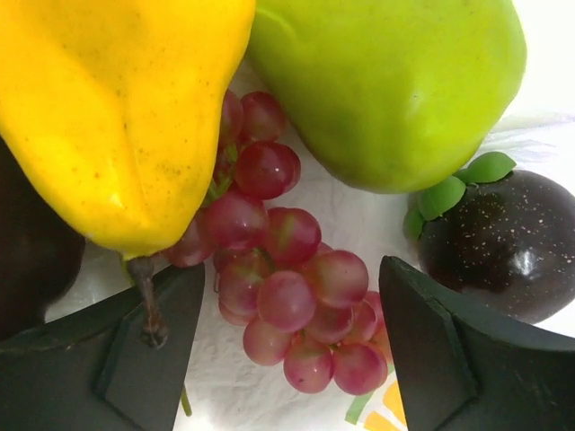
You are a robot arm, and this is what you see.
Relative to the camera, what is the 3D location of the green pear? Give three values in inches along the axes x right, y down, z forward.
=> 1.0, -1.4, 4.0
